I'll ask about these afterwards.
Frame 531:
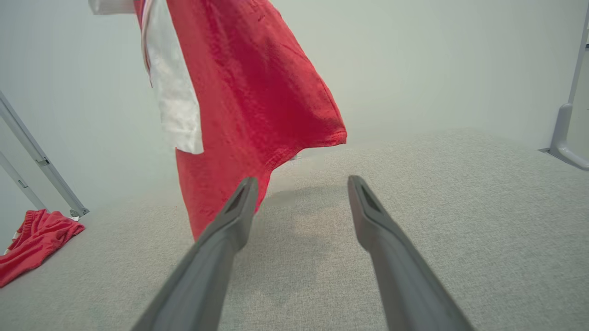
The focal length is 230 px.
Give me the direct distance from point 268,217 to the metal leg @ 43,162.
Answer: approximately 117.4cm
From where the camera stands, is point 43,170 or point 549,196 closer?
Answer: point 549,196
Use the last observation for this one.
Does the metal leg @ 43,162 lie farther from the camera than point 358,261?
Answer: yep
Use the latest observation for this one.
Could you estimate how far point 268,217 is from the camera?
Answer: approximately 34.7cm
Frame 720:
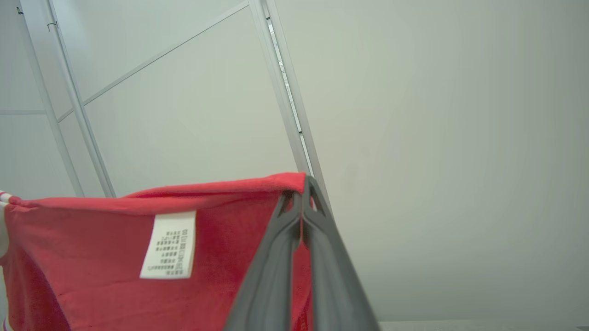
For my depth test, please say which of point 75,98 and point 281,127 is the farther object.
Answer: point 75,98
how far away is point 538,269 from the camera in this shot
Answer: approximately 59.3cm
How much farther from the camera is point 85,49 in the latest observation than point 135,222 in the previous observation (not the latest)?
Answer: 54.2cm
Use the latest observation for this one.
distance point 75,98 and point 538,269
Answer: approximately 186.0cm
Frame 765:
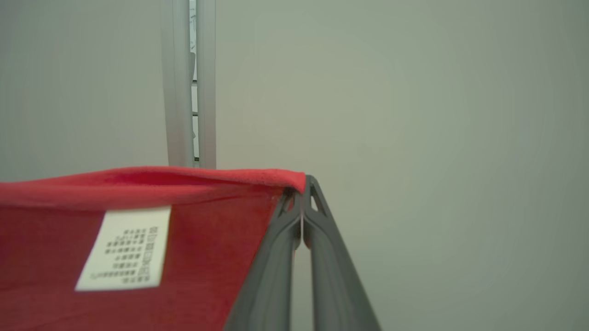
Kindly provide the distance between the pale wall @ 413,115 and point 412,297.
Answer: approximately 37.0cm
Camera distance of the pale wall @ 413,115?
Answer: approximately 39.1cm
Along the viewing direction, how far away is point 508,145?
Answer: approximately 40.8cm
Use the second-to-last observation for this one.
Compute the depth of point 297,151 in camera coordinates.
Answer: approximately 76.3cm
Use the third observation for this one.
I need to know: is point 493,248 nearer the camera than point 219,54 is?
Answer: nope
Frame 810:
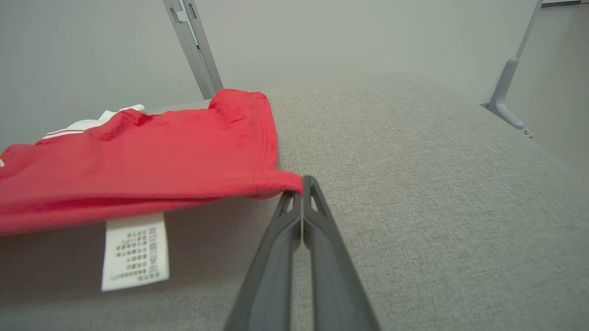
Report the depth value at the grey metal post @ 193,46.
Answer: approximately 62.9cm
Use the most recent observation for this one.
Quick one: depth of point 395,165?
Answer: approximately 22.1cm
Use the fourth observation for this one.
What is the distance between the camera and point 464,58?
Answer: approximately 71.2cm
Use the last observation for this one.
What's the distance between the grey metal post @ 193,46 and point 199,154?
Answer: approximately 54.1cm
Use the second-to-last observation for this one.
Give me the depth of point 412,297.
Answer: approximately 46.5cm
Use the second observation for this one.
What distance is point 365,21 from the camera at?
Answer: approximately 63.3cm
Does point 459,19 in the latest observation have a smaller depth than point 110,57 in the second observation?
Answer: yep
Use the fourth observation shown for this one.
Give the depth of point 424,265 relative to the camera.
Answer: approximately 15.3cm
